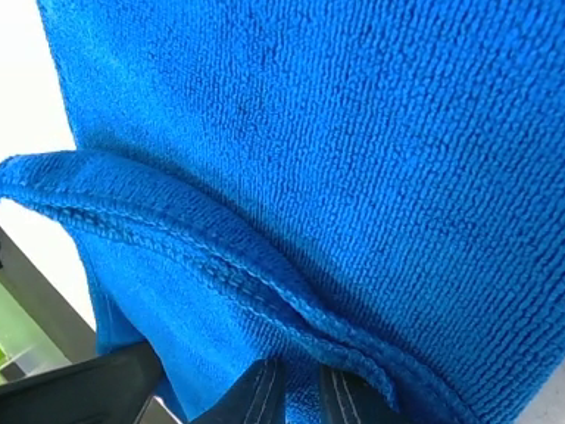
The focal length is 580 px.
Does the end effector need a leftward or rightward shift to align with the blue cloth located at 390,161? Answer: Right, judging by the image.
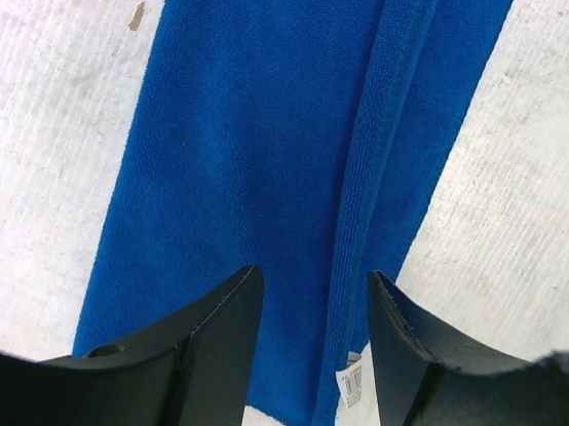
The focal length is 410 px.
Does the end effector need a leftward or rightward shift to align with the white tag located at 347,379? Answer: Right, judging by the image.
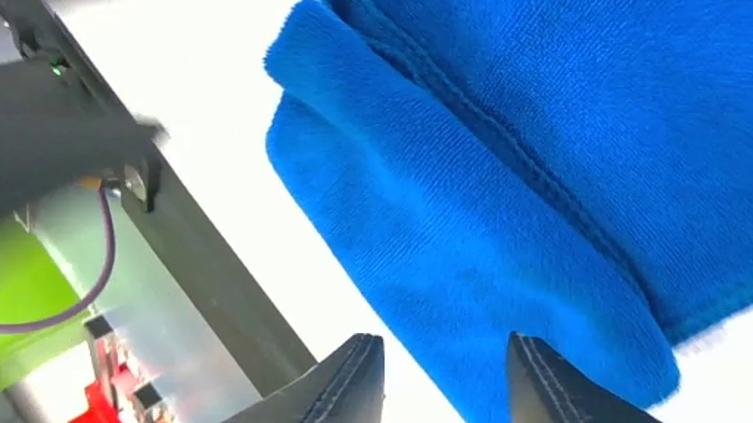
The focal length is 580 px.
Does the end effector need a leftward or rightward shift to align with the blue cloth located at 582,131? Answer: Right, judging by the image.
